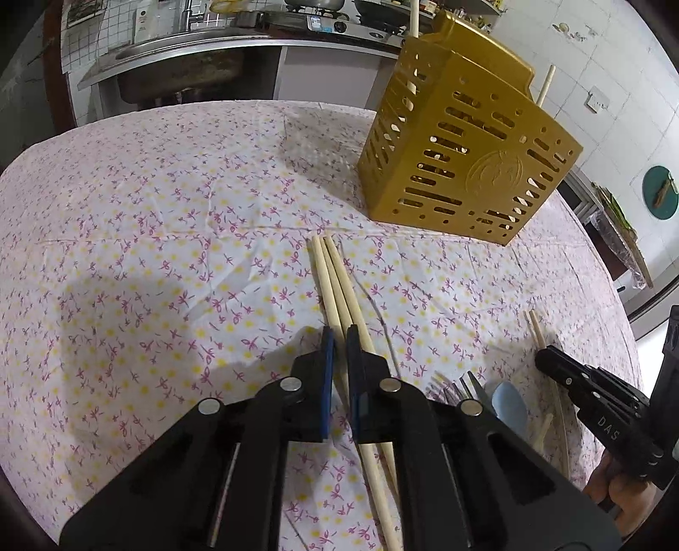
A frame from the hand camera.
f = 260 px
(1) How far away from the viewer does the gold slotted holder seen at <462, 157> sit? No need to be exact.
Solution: around 14 cm
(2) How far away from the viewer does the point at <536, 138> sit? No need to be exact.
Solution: around 12 cm
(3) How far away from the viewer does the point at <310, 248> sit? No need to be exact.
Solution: around 16 cm
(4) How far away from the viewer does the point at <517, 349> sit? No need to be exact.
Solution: around 16 cm
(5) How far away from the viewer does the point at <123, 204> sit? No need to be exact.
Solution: around 14 cm
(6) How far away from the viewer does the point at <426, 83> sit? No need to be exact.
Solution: around 11 cm
